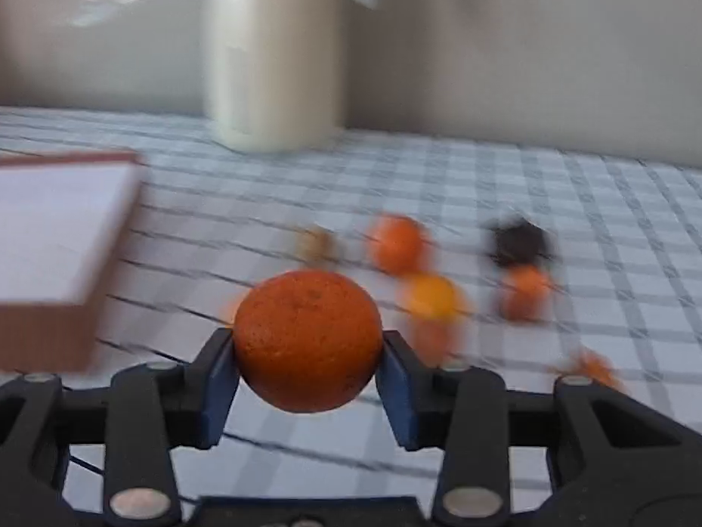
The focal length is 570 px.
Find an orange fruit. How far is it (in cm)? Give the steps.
Pixel: (307, 329)
Edge pixels: (234, 341), (381, 341)
Apparent size = 381 - 234 = 147 px
Physical size ≈ 3.1 cm
Depth = focal length * physical size / apparent size = 570 * 3.1 / 147 = 12.0 cm
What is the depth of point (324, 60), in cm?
52.5
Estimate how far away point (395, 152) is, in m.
0.574
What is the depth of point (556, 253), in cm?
39.1
